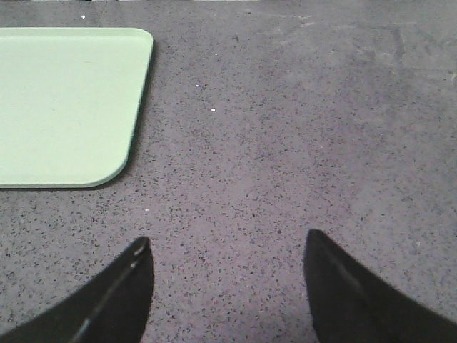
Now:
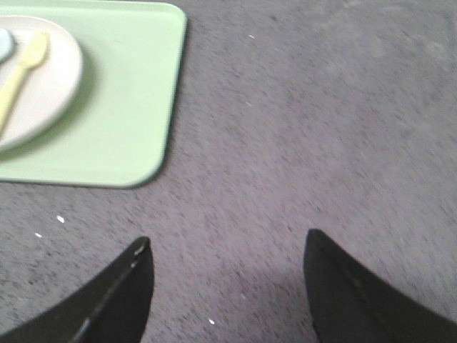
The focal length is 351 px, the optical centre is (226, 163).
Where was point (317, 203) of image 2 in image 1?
[281, 192]
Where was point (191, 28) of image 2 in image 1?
[159, 49]
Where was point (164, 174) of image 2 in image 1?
[129, 174]
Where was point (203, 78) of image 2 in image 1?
[169, 89]
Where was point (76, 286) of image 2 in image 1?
[34, 284]
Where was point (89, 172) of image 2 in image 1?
[53, 175]
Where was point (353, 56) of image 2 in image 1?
[310, 66]
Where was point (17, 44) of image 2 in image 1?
out of view
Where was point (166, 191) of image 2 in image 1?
[130, 189]
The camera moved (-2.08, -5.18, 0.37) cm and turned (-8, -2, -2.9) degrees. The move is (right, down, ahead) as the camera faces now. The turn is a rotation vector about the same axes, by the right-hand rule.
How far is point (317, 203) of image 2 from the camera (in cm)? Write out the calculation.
Match in image 1: (281, 192)
Lens distortion: small
With the camera's turn undone = (281, 192) rotated by (8, 2, 2.9) degrees = (293, 146)
Parallax in y = 146 - 203 = -57 px
Pixels from centre = 146 - 163 = -17 px
Depth = (focal length × move down - pixels from centre × move ahead) / parallax = (351 × (-5.18) - (-17) × 0.37) / (-57) = (-1818.18 - (-6.29)) / (-57) = -1811.89 / (-57) = 31.8 cm
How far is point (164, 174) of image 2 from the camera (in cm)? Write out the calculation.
Match in image 1: (129, 174)
Lens distortion: small
With the camera's turn undone = (129, 174) rotated by (8, 2, 2.9) degrees = (142, 120)
Parallax in y = 120 - 174 = -54 px
Pixels from centre = 120 - 163 = -43 px
Depth = (focal length × move down - pixels from centre × move ahead) / parallax = (351 × (-5.18) - (-43) × 0.37) / (-54) = (-1818.18 - (-15.91)) / (-54) = -1802.27 / (-54) = 33.4 cm
